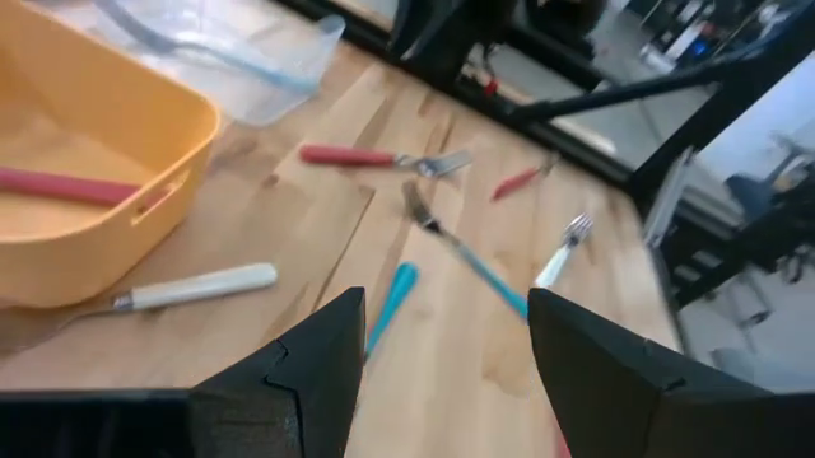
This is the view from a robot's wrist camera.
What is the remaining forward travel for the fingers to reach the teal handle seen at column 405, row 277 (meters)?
Estimated 0.205 m.

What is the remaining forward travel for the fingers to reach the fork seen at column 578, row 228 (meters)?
Estimated 0.385 m.

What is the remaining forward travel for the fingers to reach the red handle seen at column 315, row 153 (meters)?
Estimated 0.292 m.

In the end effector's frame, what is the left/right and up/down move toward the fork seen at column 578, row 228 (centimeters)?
The in-plane displacement from the gripper axis to the fork seen at column 578, row 228 amounts to 19.6 cm to the right and 11.3 cm down.

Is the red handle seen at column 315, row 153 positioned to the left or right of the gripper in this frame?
left

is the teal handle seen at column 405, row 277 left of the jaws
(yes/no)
Yes.

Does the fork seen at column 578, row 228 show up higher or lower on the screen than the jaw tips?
In the picture, the fork seen at column 578, row 228 appears higher than the jaw tips.

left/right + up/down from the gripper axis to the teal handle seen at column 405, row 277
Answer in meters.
The gripper should go 0.015 m to the left and 0.093 m down.

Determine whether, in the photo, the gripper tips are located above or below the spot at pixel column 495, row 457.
The gripper tips appear above the spot at pixel column 495, row 457 in the photo.

